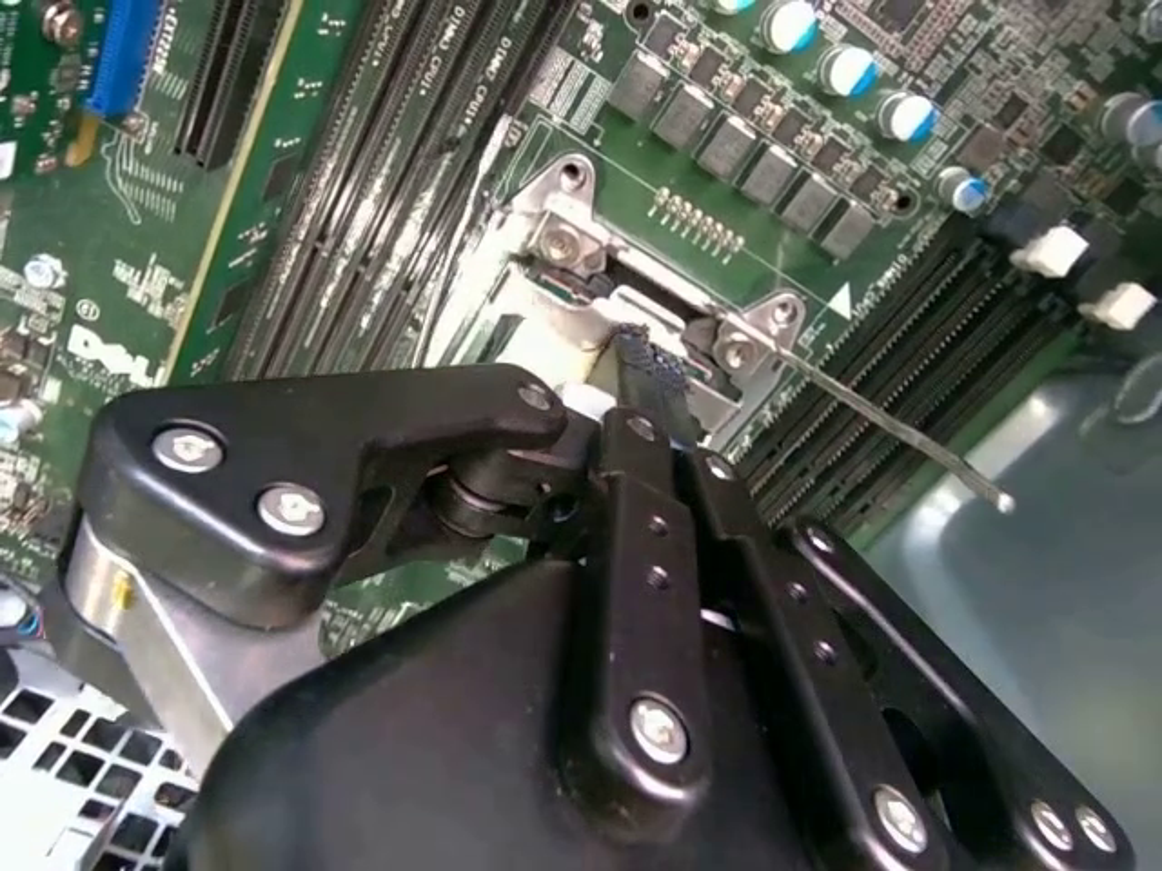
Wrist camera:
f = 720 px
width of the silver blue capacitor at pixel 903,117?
0.011 m.
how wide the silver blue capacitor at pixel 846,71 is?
0.010 m.
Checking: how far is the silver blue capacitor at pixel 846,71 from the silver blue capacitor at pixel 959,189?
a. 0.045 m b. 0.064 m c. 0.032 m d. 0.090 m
c.
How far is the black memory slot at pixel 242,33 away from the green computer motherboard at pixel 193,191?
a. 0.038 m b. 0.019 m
a.
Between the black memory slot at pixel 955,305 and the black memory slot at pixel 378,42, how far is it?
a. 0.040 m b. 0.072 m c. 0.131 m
c.
